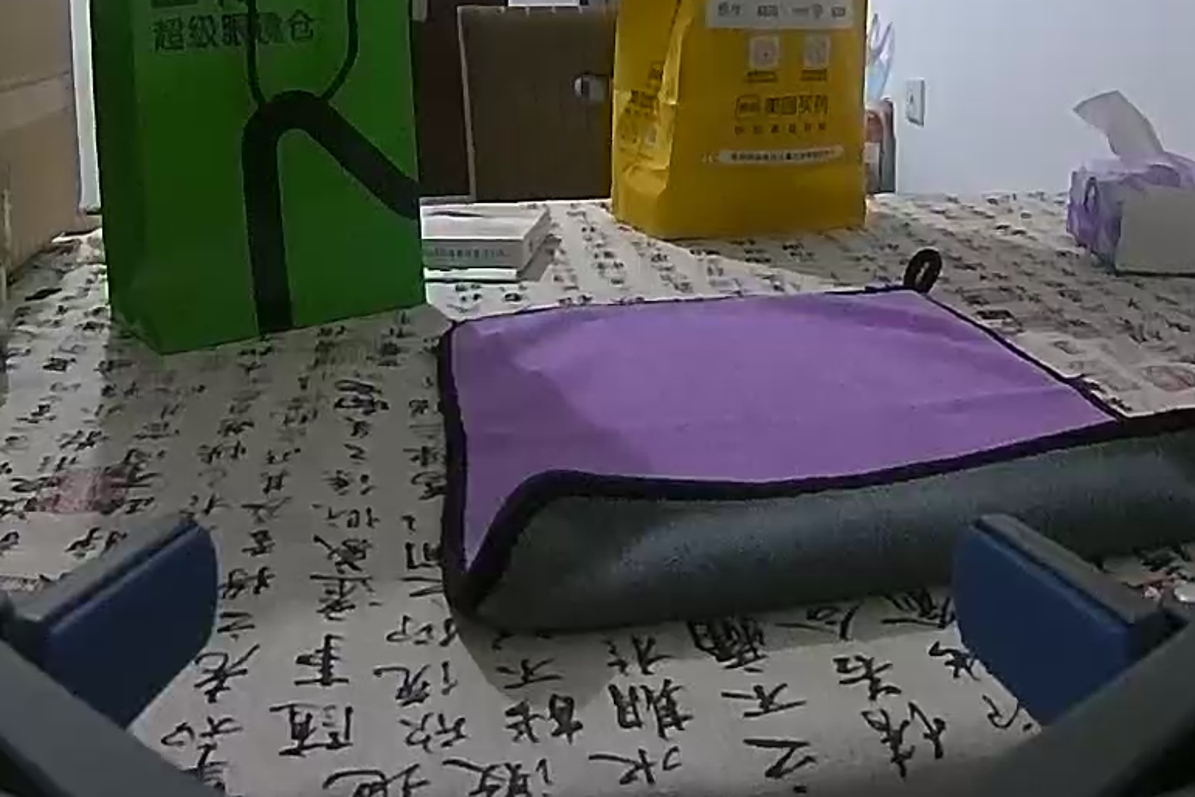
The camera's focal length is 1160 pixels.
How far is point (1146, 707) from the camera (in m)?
0.07
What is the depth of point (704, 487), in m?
0.36
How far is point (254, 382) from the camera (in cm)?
55.0
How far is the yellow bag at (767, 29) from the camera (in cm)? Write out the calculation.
True size: about 19.0 cm
Edge pixels: (619, 27), (864, 31)
Size in the image = sqrt((864 - 619)^2 + (31 - 27)^2) = 245 px
Distance from the camera = focal length * true size / size in the image = 1160 * 19.0 / 245 = 90.0 cm
